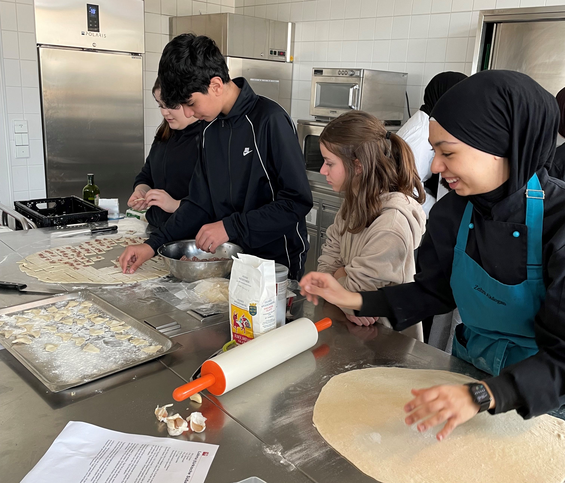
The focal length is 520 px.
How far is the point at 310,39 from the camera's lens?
440 centimetres

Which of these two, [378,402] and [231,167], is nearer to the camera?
[378,402]

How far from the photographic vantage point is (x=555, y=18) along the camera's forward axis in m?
2.87

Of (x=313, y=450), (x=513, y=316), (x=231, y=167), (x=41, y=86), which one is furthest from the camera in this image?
(x=41, y=86)

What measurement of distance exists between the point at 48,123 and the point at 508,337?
3528 mm

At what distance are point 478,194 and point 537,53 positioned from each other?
239cm

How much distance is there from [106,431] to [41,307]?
644 mm

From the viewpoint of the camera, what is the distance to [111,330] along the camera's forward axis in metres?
1.34

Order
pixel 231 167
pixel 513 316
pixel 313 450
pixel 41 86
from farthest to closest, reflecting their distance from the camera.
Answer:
pixel 41 86 → pixel 231 167 → pixel 513 316 → pixel 313 450

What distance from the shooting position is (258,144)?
194cm

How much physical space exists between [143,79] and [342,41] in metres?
1.69

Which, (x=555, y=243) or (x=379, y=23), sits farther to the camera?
(x=379, y=23)

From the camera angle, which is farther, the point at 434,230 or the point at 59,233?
the point at 59,233

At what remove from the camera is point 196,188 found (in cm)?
213

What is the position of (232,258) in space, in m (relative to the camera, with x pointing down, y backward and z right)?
(0.05, -1.46, -0.14)

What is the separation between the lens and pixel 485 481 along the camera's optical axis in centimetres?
88

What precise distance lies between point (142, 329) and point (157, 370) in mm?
204

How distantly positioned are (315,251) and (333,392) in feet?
9.22

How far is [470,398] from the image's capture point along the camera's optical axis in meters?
0.89

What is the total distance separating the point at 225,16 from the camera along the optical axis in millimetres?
4023

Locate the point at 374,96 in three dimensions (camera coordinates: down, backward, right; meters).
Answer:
(-0.97, -3.47, 0.62)

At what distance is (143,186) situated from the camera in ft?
8.50

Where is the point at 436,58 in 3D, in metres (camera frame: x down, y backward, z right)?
(-1.25, -3.54, 1.05)
